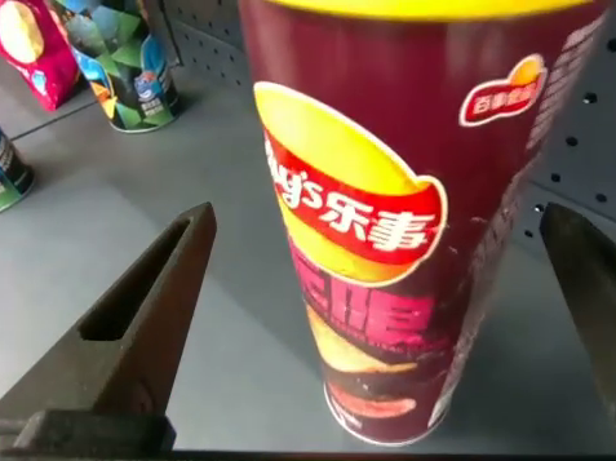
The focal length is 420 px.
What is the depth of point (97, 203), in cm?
31.5
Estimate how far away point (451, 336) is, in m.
0.117
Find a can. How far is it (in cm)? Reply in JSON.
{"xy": [114, 44], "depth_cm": 31.2}
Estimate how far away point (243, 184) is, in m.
0.327
